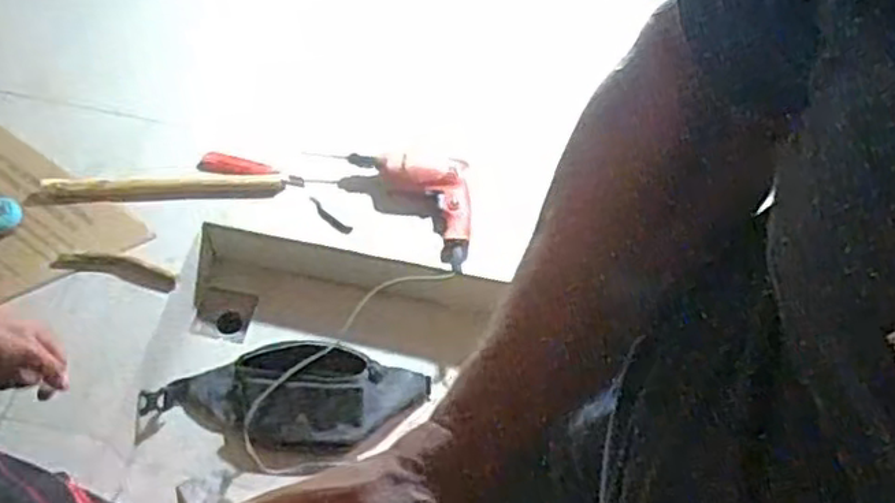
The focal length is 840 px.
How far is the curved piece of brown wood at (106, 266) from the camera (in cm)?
144.7
